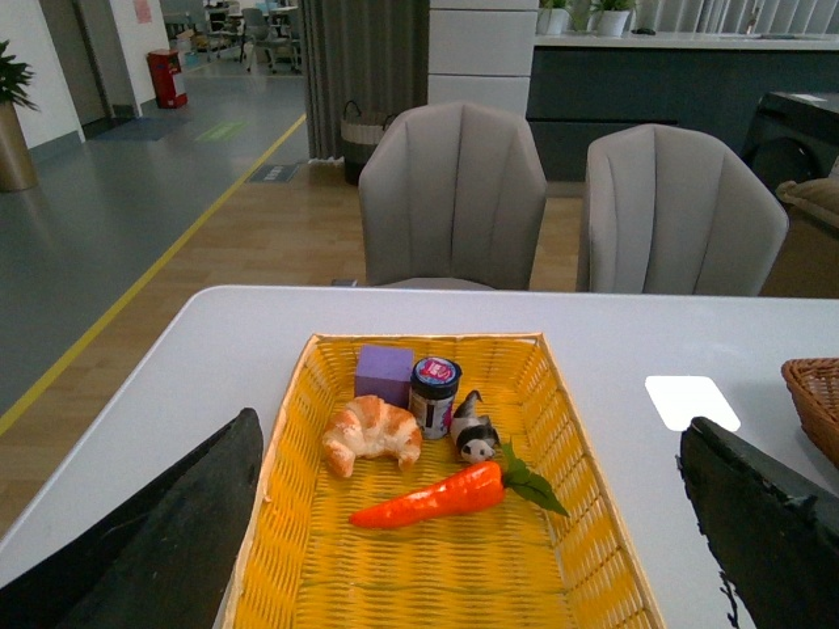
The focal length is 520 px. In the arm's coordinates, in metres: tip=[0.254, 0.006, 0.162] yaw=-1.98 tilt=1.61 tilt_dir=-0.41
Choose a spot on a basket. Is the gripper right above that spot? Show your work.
Basket: pixel (514, 564)
Going straight down, the gripper lands: below the image
Gap right in the image ≈ 0.080 m
Gap up in the image ≈ 0.207 m
Image right, in the arm's axes = (cos(yaw), sin(yaw)) = (cos(-1.98), sin(-1.98)) = (-0.398, -0.917)
Image up, in the arm's axes = (-sin(yaw), cos(yaw)) = (0.917, -0.398)
Move = gap right × image right + gap up × image up = 0.080 × (-0.398, -0.917) + 0.207 × (0.917, -0.398) = (0.158, -0.156) m
New position = tip + move = (0.254, 0.006) + (0.158, -0.156) = (0.412, -0.150) m
Distance to move = √(0.158² + (-0.156)²) = 0.222 m
Lined up (within 0.02 m)? 0.222 ≥ 0.02, so no
